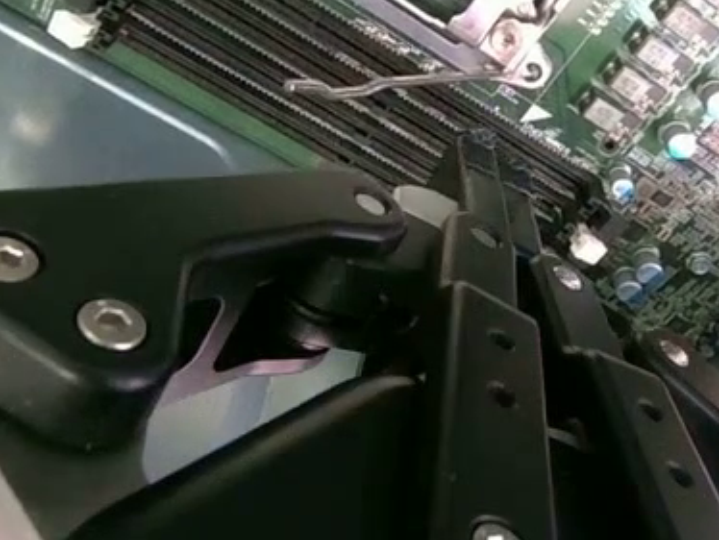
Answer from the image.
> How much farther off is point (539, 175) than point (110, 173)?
Approx. 2.8 cm.
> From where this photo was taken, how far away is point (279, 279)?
Approx. 10.6 cm.
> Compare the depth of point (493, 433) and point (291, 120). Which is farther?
Point (291, 120).
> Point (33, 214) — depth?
Approx. 8.2 cm.
